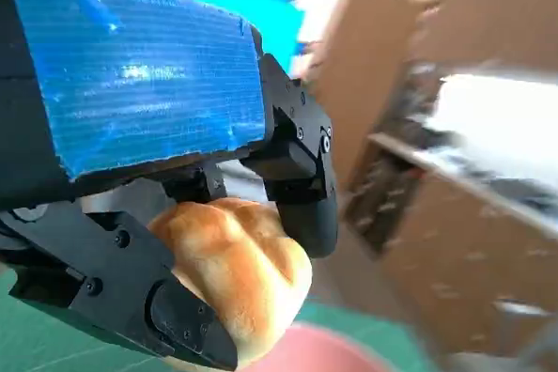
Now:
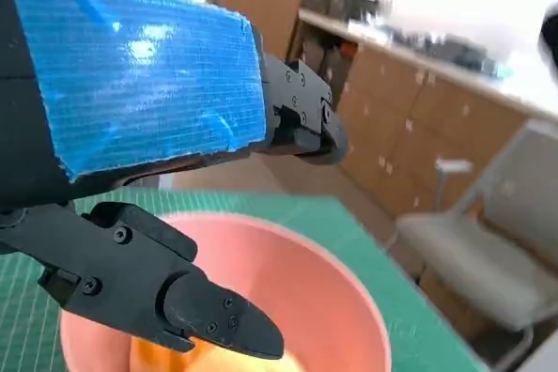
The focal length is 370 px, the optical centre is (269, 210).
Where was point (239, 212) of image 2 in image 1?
[310, 326]
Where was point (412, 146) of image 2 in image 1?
[475, 278]
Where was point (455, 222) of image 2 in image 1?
[518, 369]
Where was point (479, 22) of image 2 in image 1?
[550, 168]
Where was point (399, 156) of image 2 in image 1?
[460, 286]
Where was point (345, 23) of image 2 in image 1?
[415, 150]
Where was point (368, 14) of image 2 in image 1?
[438, 146]
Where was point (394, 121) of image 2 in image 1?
[456, 249]
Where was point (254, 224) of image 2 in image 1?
[336, 347]
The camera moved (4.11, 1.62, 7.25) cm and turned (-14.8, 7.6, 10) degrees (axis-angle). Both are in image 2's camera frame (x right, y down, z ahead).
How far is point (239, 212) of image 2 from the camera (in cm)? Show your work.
Same point in image 1: (310, 326)
Lens distortion: small
Corrected for the turn = (310, 326) rotated by (14.8, -7.6, -10) degrees = (270, 223)
Parallax in x = 270 - 239 = 31 px
Pixels from centre = 270 - 269 = 1 px
Depth = (focal length · move right - pixels from centre · move ahead) / parallax = (370 · 4.11 - 1 · 7.25) / 31 = (1520.7 - 7.25) / 31 = 1513.45 / 31 = 48.8 cm
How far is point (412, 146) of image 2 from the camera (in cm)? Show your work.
Same point in image 1: (475, 278)
Lens distortion: small
Corrected for the turn = (475, 278) rotated by (14.8, -7.6, -10) degrees = (414, 150)
Parallax in y = 150 - 146 = 4 px, too small to triangulate
Depth by eye ≈ 190.6 cm
